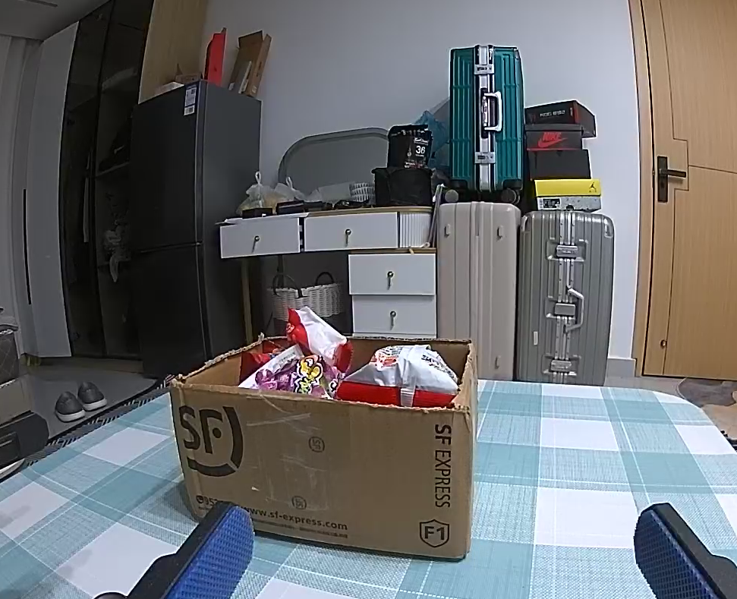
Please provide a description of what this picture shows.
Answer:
An open cardboard box filled with packaged snacks rests on a checked cloth in front of a robot gripper, with suitcases, a white-drawered desk, a dark refrigerator and a wooden door in the background.
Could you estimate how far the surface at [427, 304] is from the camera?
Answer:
6.9 ft
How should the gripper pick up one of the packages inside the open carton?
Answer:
It should pinch the package gently from above and lift it straight up, so that the contents are not crushed and the carton's edges are cleared.
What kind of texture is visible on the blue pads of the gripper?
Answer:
The blue pads have a fine, bumpy, grid-like texture.
